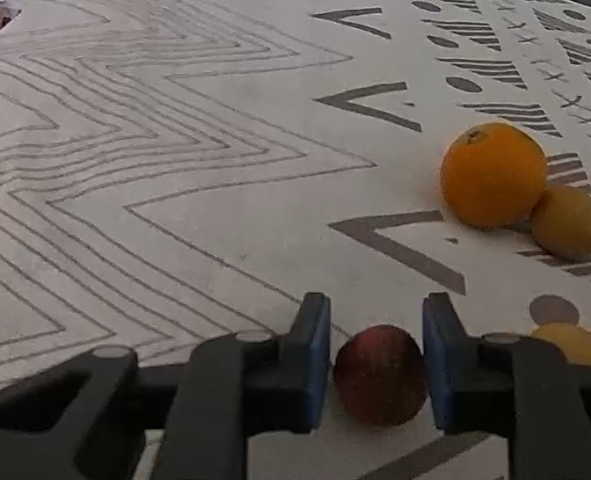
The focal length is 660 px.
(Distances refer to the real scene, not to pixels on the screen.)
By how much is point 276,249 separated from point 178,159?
0.051 meters

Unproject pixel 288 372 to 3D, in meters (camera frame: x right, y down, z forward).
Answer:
(-0.001, 0.021, 0.104)

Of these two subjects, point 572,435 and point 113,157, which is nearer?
point 572,435

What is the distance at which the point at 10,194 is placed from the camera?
19.3 centimetres

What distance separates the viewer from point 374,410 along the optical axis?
14.3cm

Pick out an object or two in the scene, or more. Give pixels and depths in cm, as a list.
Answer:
- small red fruit [379,374]: 13.8 cm

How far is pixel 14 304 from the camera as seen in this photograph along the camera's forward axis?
0.165m

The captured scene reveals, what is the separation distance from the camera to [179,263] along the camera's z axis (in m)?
0.188

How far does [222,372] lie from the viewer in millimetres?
95

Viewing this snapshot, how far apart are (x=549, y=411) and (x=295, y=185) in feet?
0.501

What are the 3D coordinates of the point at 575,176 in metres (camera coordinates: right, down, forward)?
(0.117, -0.025, 0.257)

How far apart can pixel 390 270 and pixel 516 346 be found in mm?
99

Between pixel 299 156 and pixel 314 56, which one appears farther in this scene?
pixel 314 56

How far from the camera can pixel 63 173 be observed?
0.204 meters

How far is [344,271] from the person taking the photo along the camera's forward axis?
197 mm

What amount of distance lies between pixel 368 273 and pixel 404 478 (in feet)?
0.219

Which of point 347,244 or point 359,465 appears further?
point 347,244

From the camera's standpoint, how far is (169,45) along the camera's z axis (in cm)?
28.0
